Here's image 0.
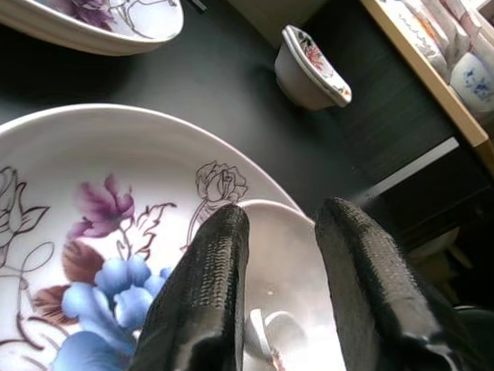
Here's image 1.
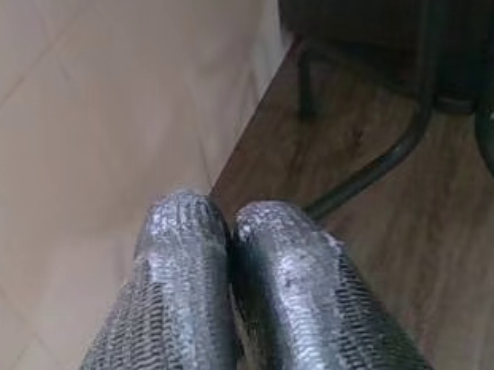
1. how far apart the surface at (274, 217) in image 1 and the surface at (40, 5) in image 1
50.1 centimetres
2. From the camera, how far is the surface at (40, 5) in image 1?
52.8 centimetres
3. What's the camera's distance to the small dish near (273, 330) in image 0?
17.9 centimetres
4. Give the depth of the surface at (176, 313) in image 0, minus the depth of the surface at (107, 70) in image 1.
-58.7 centimetres
